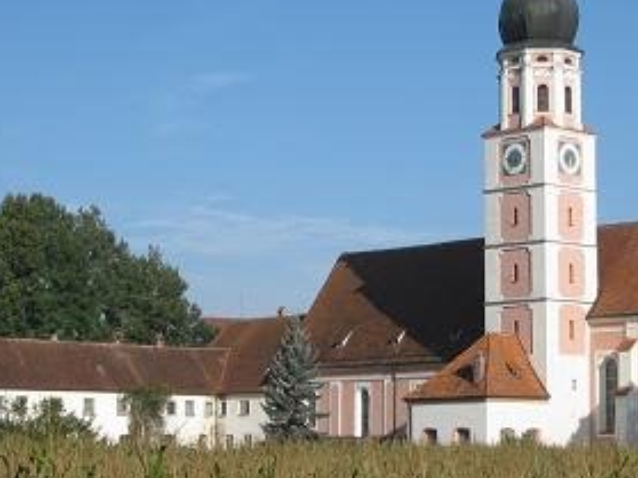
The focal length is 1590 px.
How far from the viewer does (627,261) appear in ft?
208

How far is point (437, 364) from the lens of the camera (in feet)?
215

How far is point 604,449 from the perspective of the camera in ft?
45.4

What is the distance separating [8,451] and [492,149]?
5707 centimetres

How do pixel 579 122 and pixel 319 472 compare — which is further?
pixel 579 122

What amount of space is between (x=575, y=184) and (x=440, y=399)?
10.4m

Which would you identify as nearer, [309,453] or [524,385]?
[309,453]

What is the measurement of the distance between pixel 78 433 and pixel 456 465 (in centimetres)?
299

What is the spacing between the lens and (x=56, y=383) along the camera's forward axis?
241ft

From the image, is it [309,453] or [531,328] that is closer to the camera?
[309,453]

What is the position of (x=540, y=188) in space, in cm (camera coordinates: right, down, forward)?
(873, -198, 6242)

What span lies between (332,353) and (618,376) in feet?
50.2

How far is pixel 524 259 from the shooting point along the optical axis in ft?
205

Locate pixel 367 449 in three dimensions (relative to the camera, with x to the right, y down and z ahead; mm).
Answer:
(376, 1645, 12461)

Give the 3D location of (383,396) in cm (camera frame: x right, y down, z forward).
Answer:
(273, 672, 6787)

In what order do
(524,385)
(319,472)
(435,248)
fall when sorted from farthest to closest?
(435,248)
(524,385)
(319,472)

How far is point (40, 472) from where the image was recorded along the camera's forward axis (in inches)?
317

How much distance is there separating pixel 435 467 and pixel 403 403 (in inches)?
2187

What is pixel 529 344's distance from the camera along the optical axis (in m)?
61.2

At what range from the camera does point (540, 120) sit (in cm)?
6316

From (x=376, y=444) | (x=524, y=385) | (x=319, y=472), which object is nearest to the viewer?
(x=319, y=472)

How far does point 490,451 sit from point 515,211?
164 feet

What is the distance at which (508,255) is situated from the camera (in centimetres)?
6317
